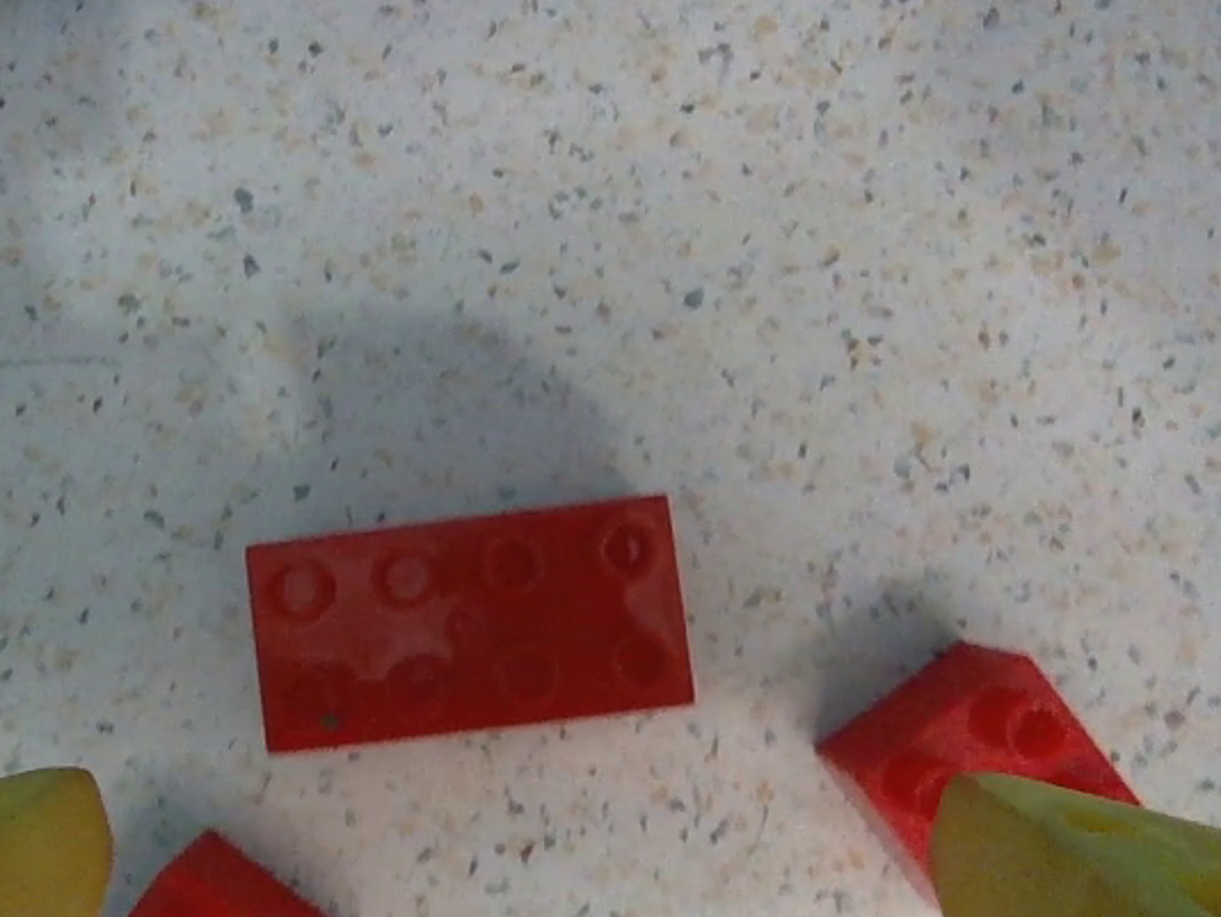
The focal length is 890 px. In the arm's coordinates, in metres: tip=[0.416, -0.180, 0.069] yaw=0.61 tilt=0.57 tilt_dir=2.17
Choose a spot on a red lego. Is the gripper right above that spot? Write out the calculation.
Red lego: pixel (527, 616)
Where the gripper would land: (514, 733)
Offset right in the image ≈ 0.002 m
Offset up in the image ≈ 0.020 m
Image right, in the arm's axes = (cos(yaw), sin(yaw)) = (cos(0.61), sin(0.61)) = (0.820, 0.573)
Image up, in the arm's axes = (-sin(yaw), cos(yaw)) = (-0.573, 0.820)
Move = offset right × image right + offset up × image up = 0.002 × (0.820, 0.573) + 0.020 × (-0.573, 0.820) = (-0.010, 0.018) m
New position = tip + move = (0.416, -0.180) + (-0.010, 0.018) = (0.406, -0.162) m
Length of the move = √((-0.010)² + 0.018²) = 0.021 m
Lined up (within 0.02 m)? 0.021 ≥ 0.02, so no
